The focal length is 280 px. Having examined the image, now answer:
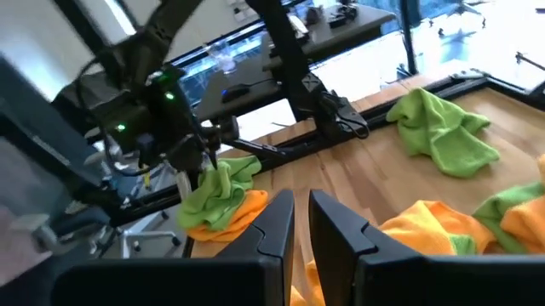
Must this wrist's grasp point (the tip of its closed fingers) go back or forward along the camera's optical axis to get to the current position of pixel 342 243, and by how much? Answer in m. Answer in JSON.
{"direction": "back", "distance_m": 0.041}

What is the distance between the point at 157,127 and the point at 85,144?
2137mm

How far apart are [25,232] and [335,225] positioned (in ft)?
7.178

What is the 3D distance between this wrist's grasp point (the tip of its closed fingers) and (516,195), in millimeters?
394

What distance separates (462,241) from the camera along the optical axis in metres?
0.351

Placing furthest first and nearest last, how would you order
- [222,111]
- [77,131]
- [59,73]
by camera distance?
[59,73]
[77,131]
[222,111]

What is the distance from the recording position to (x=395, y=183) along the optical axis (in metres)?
0.505

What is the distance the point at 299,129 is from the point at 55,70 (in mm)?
2744

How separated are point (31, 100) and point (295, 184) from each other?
2294 millimetres

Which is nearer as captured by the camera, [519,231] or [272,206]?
[272,206]

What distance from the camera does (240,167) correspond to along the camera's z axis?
0.677 meters

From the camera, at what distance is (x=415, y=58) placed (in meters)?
2.655

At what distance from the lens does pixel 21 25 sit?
2281 millimetres

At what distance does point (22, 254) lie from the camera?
65.14 inches

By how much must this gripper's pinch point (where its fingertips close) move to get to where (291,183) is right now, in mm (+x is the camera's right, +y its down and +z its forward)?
(20, 48, 511)

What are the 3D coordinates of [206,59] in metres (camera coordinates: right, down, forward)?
(-0.847, -1.108, 3.267)

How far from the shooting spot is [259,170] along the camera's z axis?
699 mm

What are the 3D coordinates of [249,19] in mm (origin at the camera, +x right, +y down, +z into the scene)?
(-317, -1459, 3010)

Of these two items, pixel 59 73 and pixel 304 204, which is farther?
pixel 59 73

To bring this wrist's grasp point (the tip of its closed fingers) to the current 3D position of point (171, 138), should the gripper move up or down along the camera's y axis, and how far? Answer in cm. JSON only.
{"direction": "up", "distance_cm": 4.3}

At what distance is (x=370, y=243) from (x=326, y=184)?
0.517 meters

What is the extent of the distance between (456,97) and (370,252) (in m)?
0.709

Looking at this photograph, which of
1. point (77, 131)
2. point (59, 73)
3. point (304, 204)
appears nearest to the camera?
point (304, 204)

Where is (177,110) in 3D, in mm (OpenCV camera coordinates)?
(-161, -68, 444)

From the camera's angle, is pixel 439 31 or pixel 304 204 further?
pixel 439 31

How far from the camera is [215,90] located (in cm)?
122.7

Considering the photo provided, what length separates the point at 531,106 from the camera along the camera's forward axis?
0.525 m
